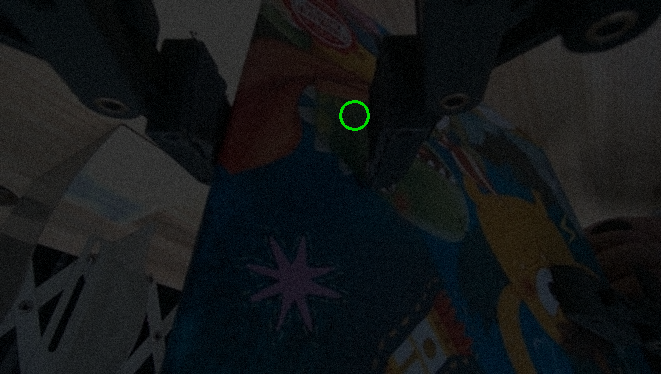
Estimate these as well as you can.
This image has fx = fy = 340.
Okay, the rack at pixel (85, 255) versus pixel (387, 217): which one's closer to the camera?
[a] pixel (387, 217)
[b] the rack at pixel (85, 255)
a
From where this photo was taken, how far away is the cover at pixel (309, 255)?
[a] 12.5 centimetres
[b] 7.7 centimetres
b
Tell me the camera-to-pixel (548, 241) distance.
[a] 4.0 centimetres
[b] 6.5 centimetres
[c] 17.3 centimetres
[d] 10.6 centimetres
c
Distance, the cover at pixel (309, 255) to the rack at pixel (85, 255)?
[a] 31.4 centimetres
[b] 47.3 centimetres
a
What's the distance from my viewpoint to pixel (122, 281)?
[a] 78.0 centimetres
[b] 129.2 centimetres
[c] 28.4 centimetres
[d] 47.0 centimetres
c
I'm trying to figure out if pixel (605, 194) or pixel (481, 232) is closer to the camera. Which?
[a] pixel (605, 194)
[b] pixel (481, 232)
b
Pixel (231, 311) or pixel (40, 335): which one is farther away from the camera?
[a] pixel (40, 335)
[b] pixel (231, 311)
a
